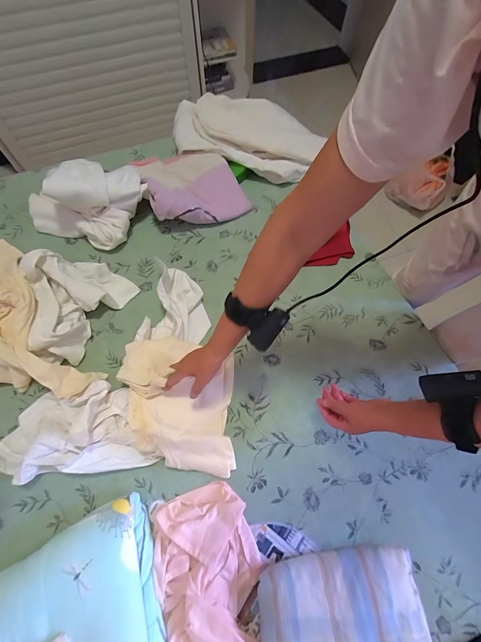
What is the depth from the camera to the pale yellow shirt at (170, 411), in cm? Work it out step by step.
Opposite edges: (172, 337), (173, 468)
Real size across the line of sight ≈ 26.9 cm
Size in the image = sqrt((173 - 172)^2 + (468 - 337)^2) = 131 px
Focal length ≈ 280 px
Distance from the camera = focal length * real size / size in the image = 280 * 26.9 / 131 = 57.5 cm
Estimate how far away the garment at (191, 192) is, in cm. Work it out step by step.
Opposite edges: (131, 164), (251, 209)
Real size across the line of sight ≈ 39.2 cm
Size in the image = sqrt((251 - 131)^2 + (209 - 164)^2) = 128 px
Distance from the camera = focal length * real size / size in the image = 280 * 39.2 / 128 = 85.8 cm
